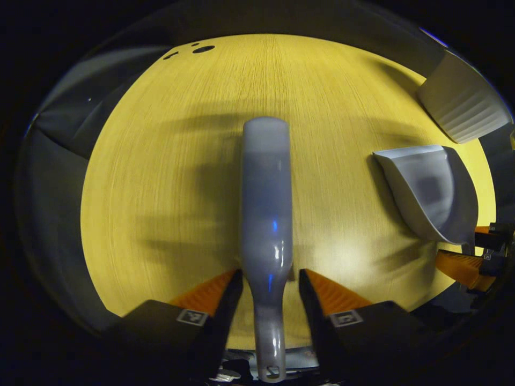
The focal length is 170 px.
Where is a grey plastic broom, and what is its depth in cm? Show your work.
Position in the image: (265, 198)
Opposite edges: (241, 250), (292, 250)
Size in pixels = 292 - 241 = 51 px
Actual size ≈ 3.5 cm
Depth = focal length · actual size / size in pixels = 170 · 3.5 / 51 = 11.7 cm
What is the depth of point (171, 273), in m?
0.14
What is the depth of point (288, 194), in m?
0.12
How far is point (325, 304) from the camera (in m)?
0.08
